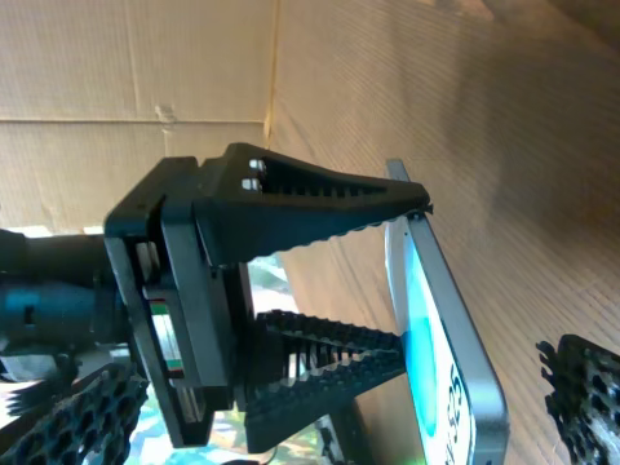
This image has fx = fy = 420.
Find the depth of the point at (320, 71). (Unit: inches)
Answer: Approximately 18 in.
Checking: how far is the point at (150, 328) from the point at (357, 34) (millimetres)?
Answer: Around 325 mm.
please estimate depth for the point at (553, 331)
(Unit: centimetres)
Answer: It's about 18 cm away.
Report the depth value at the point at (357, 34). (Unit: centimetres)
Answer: 37 cm or so.
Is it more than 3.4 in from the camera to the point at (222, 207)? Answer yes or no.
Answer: Yes
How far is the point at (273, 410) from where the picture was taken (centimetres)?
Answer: Looks like 16 cm.
